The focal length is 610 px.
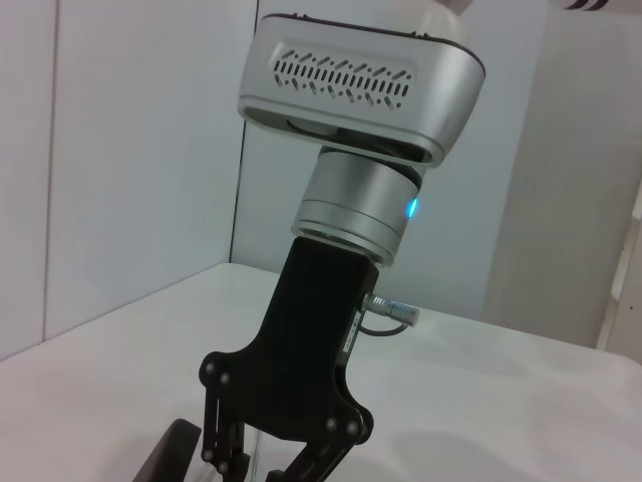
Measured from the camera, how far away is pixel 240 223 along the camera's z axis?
923 millimetres

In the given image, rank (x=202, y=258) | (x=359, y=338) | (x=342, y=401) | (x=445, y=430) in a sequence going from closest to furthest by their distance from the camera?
1. (x=342, y=401)
2. (x=445, y=430)
3. (x=359, y=338)
4. (x=202, y=258)

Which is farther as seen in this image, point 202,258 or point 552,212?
point 552,212

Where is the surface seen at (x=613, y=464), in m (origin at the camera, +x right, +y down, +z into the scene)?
(0.254, 0.187, 0.523)

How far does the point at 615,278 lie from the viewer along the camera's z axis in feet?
5.53

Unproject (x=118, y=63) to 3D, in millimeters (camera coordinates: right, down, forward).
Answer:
(-188, -174, 594)

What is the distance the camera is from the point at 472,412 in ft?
1.90

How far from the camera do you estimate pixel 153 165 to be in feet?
2.26

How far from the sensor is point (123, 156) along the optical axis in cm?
63.5

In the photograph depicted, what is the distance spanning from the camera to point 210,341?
646 mm

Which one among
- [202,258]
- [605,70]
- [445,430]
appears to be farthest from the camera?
[605,70]

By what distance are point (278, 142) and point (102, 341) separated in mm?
398

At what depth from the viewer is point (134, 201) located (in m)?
0.67

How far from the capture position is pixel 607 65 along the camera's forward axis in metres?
1.56

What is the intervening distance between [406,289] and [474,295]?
0.10 meters

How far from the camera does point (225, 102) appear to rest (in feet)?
2.67

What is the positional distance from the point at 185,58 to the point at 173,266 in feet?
0.84

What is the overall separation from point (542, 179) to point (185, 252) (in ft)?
3.75

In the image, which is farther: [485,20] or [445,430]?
[485,20]

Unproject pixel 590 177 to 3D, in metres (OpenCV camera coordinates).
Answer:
(0.727, -0.176, 1.625)

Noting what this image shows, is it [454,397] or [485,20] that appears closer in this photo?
[454,397]

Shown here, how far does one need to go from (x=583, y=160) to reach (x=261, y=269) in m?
1.07

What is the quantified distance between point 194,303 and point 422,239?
342 mm
